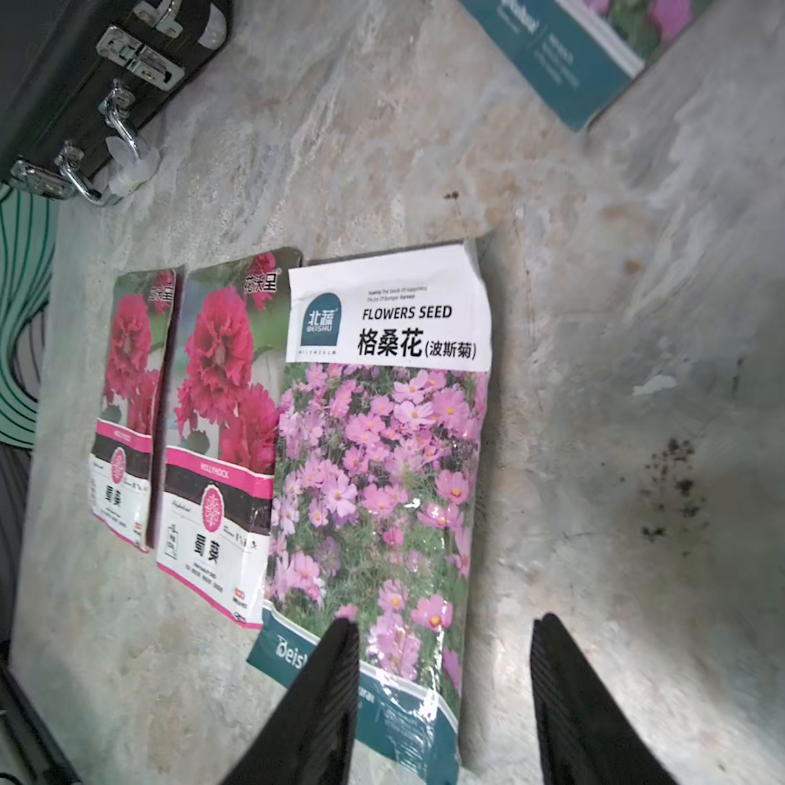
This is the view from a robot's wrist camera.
fingertips → the seed packet located at x=386, y=374	0.10 m
